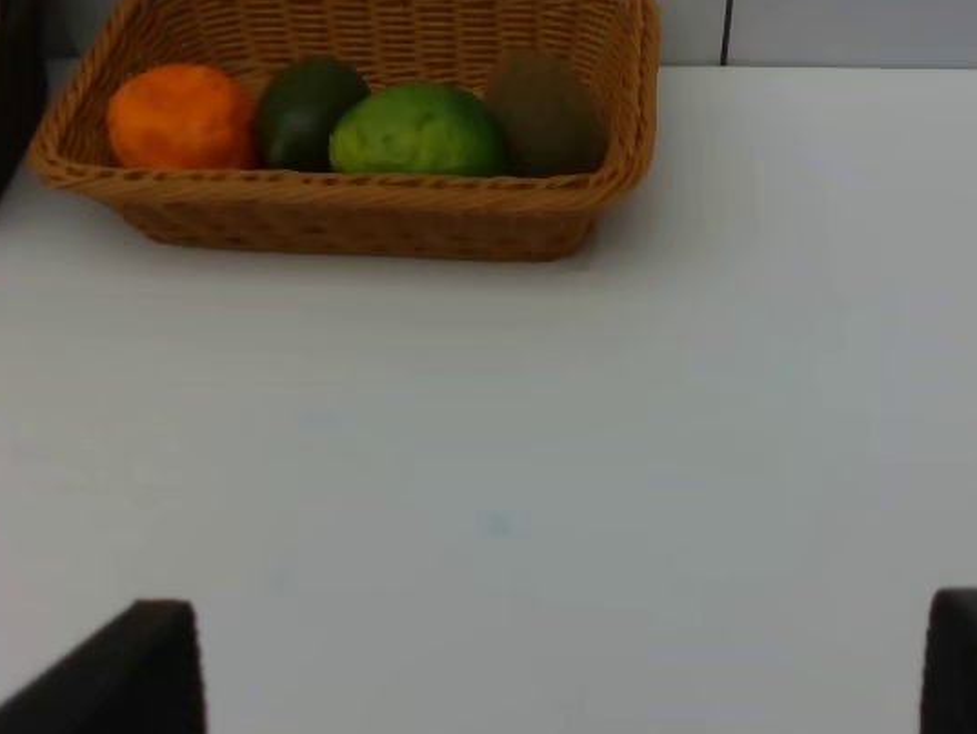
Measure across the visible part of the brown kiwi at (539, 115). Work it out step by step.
True size ≈ 4.9 cm
Edges: (503, 129), (592, 97)
Size in the image = √((592 - 503)² + (129 - 97)²) = 95 px
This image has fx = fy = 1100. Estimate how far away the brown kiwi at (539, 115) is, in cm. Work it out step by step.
Distance from the camera = focal length · true size / size in the image = 1100 · 4.9 / 95 = 56.7 cm
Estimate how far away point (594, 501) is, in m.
0.460
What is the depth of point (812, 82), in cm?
65.9
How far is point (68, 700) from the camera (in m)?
0.091
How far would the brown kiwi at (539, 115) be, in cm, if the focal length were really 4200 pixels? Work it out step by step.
Distance from the camera = focal length · true size / size in the image = 4200 · 4.9 / 95 = 216.6 cm
